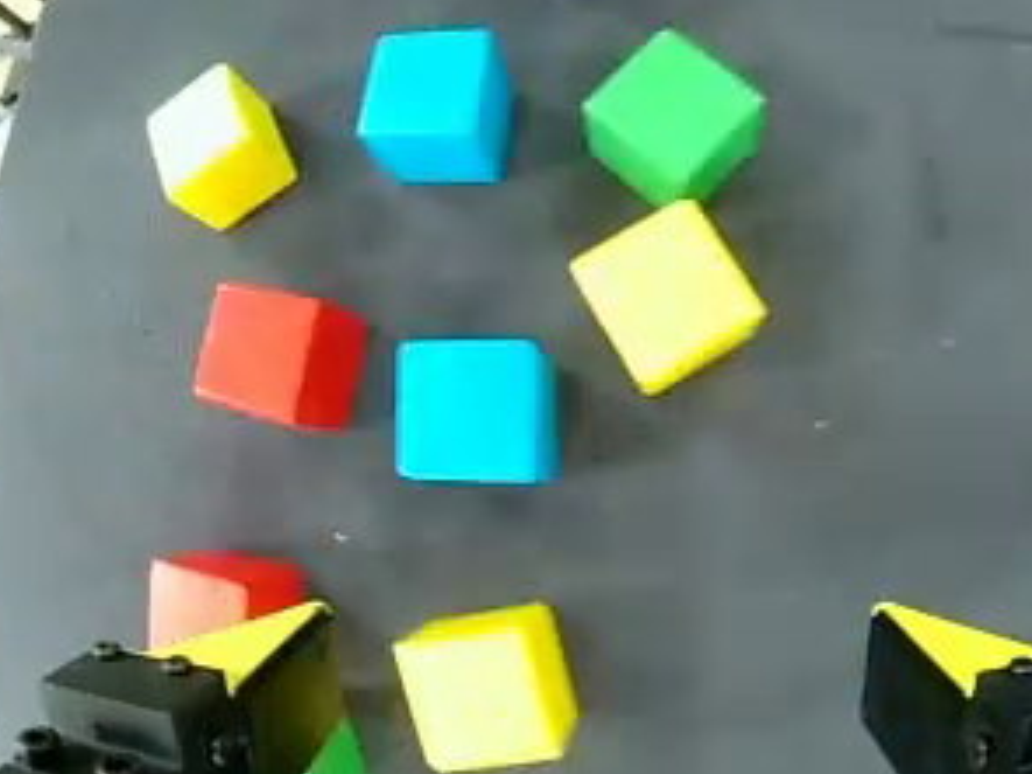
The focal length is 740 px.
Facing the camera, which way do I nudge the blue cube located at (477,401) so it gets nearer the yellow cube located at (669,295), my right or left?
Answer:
left
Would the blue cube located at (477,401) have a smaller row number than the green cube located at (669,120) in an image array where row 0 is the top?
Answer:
no
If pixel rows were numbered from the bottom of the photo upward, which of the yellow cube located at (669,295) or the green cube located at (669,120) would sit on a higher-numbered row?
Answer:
the green cube
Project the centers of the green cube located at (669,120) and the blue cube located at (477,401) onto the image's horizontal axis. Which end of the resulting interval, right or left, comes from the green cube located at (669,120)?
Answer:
right
